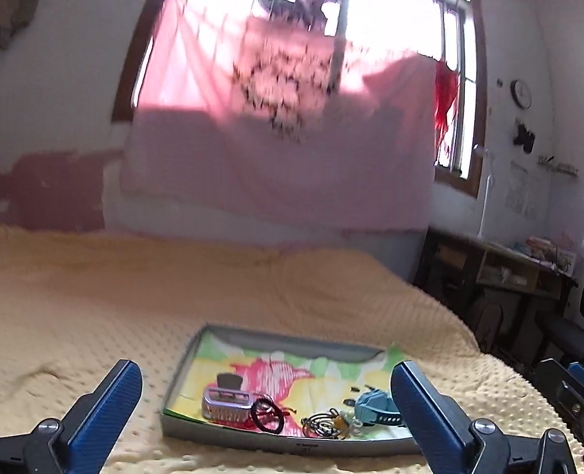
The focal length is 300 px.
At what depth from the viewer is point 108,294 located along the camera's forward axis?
0.63m

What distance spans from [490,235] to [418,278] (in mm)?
597

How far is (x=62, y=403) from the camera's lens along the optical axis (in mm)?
236

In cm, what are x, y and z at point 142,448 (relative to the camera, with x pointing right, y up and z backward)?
(-15.3, -21.6, -22.3)

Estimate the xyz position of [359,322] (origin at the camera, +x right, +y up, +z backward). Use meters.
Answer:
(0.169, -0.206, -0.706)

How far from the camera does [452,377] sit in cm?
45.4

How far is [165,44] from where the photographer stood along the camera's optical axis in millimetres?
1020

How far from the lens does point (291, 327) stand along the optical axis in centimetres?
72.0

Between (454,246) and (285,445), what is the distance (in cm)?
112.6

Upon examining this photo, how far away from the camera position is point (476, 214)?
55.35 inches

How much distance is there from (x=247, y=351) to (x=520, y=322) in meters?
2.00

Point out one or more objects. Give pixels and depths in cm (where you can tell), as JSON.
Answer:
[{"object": "dark hair tie", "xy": [267, 416]}, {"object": "silver clip", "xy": [225, 409], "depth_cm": 29.5}, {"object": "tray", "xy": [286, 443], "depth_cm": 26.0}, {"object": "blue watch", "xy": [376, 409], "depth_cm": 32.1}, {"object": "blanket", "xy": [28, 329], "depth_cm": 34.4}]

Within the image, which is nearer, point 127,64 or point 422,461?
point 422,461

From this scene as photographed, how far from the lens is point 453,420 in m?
0.07

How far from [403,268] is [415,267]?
65mm

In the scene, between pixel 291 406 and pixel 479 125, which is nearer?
pixel 291 406

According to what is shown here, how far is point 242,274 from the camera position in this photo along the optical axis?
1.01m

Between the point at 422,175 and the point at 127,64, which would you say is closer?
the point at 127,64
